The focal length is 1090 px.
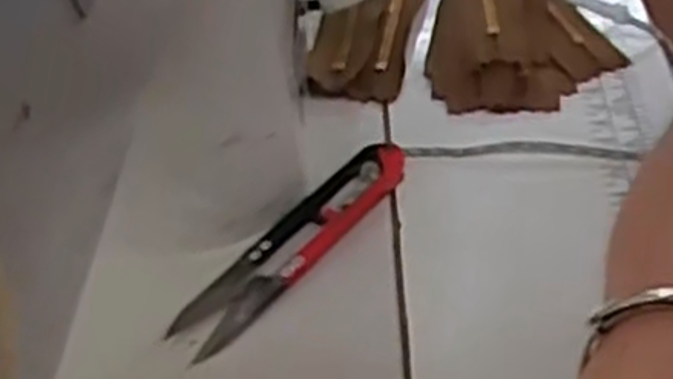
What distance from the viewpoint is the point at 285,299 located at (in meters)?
0.347

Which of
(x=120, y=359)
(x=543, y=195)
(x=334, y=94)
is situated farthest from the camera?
(x=334, y=94)

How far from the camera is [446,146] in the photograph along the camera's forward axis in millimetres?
391

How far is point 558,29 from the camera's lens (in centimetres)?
42.5

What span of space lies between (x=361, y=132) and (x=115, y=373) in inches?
5.13

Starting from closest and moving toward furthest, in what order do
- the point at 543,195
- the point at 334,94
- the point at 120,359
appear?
the point at 120,359
the point at 543,195
the point at 334,94

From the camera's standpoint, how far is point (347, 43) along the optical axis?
43.3cm

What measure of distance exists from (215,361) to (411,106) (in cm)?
13.3

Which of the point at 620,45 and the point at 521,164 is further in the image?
the point at 620,45

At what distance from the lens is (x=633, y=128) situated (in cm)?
39.1

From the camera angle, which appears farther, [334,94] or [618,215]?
[334,94]

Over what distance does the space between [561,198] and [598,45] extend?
0.082 meters

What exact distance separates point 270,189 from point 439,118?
7.8 centimetres

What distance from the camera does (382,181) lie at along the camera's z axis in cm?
37.7

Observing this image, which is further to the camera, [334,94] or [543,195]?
[334,94]

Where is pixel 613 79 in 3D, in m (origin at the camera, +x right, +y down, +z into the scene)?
(0.105, -0.042, 0.414)

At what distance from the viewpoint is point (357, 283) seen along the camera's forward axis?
0.348 meters

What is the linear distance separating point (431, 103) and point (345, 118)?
0.108 ft

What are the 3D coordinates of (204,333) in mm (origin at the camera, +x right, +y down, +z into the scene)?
(-41, 45, 340)

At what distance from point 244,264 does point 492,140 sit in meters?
0.102

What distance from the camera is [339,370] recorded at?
32.7cm

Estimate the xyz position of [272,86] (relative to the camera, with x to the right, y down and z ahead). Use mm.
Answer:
(-20, -32, 346)

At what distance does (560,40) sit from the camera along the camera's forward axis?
16.65 inches
